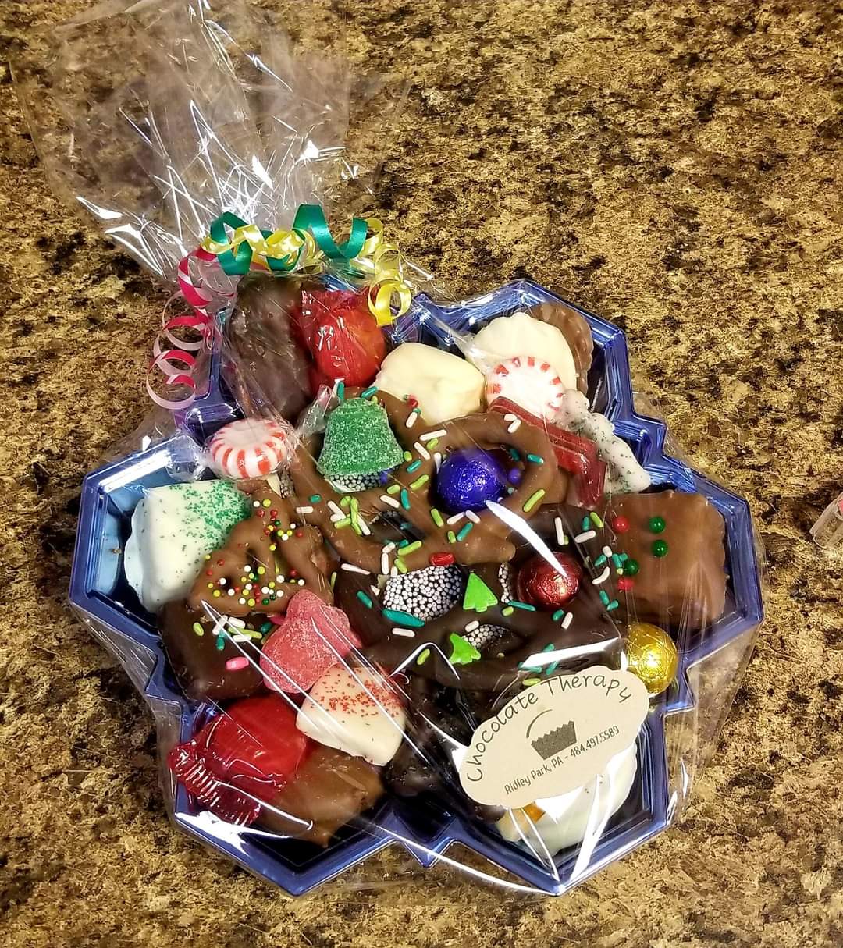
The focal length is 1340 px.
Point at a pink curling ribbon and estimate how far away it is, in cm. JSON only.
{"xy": [178, 348], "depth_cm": 47.1}
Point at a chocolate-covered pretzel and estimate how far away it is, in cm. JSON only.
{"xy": [460, 622], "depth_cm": 37.8}
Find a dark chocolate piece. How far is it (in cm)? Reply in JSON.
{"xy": [268, 347], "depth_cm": 41.2}
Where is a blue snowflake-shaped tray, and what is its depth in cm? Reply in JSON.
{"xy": [393, 811], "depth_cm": 38.6}
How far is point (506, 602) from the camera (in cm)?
38.2
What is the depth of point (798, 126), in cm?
56.7
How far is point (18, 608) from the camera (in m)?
0.46
